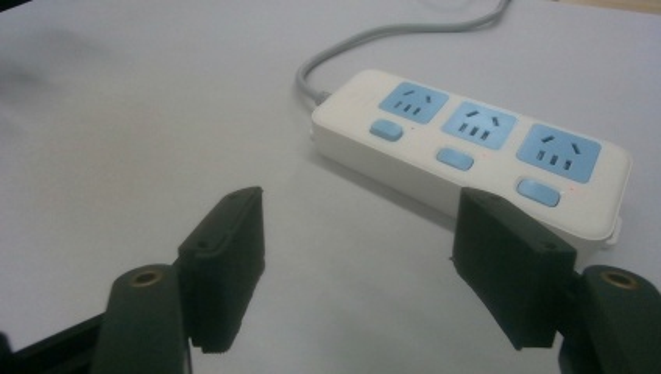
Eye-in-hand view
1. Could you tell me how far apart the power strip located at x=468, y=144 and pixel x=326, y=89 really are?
13.6 cm.
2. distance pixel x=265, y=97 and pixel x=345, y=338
19.8 cm.
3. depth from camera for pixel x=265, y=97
27.8 cm.
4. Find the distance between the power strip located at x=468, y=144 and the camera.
18.4 cm.
